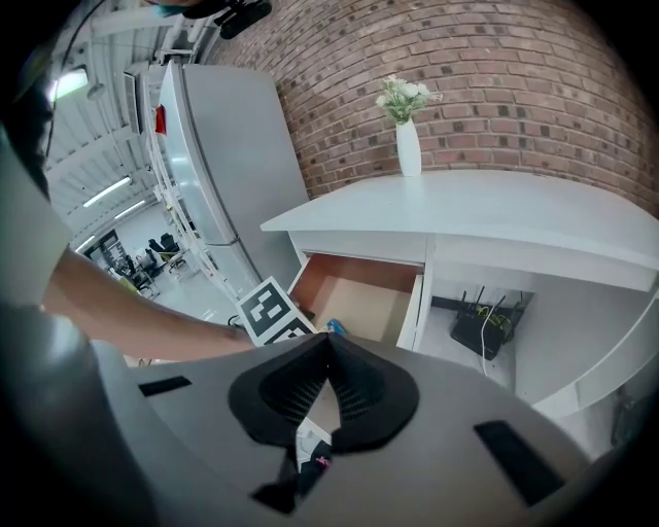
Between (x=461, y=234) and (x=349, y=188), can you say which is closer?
(x=461, y=234)

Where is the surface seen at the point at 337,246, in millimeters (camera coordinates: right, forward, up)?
(14, 314, 27)

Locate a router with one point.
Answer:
(483,329)

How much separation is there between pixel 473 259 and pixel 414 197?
136mm

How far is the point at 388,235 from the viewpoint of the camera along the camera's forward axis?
0.760 feet

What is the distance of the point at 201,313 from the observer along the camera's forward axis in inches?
64.25

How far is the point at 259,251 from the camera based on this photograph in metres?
0.681

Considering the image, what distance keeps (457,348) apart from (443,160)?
87.7cm

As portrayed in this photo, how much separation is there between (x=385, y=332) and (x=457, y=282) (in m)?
0.653

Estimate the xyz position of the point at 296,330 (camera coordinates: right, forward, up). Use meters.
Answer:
(-0.041, 0.175, -0.085)

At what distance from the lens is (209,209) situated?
48.9 cm

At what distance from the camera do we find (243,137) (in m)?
0.527

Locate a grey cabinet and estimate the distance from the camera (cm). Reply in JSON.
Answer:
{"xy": [227, 175], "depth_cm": 50.9}

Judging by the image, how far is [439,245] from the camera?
0.197 m

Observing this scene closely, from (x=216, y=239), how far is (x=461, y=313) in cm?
132.2

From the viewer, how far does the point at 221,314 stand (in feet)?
5.009

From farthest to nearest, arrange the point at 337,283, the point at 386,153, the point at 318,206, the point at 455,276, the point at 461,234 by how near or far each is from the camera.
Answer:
the point at 455,276 → the point at 386,153 → the point at 337,283 → the point at 318,206 → the point at 461,234

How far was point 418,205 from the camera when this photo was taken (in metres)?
0.196

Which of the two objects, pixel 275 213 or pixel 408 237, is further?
pixel 275 213
